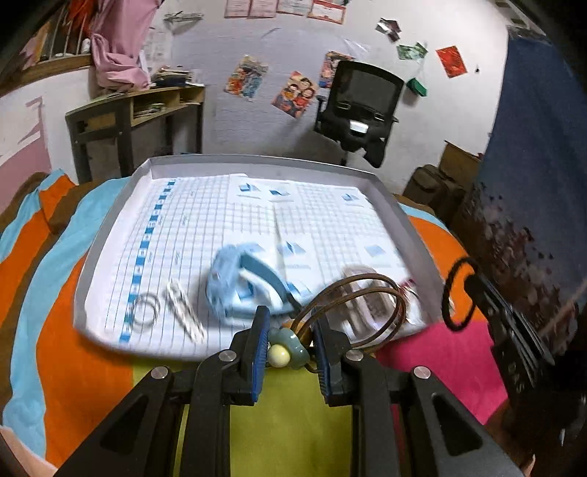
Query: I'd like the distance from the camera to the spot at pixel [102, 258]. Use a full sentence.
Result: The distance between the lens and the spot at pixel [102, 258] is 16.2cm.
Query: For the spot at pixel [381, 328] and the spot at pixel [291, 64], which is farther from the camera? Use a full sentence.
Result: Of the spot at pixel [381, 328] and the spot at pixel [291, 64], the one sitting further away is the spot at pixel [291, 64].
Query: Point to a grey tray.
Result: [107, 226]
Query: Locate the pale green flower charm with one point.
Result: [284, 349]
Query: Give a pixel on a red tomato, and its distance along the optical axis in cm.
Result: This photo doesn't show any red tomato.
